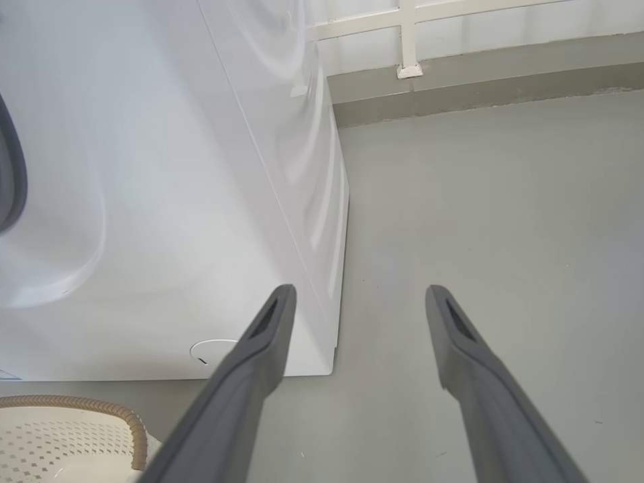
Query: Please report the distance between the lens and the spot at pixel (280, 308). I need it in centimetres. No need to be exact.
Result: 9 cm
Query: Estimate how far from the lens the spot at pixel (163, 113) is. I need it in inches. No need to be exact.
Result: 7 in
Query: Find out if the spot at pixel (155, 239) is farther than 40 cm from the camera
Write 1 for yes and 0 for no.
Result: 0
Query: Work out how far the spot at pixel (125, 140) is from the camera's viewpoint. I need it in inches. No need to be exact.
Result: 7 in
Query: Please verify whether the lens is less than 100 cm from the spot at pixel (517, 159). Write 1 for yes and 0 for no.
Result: 1
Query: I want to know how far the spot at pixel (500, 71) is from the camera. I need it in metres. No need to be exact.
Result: 0.79 m
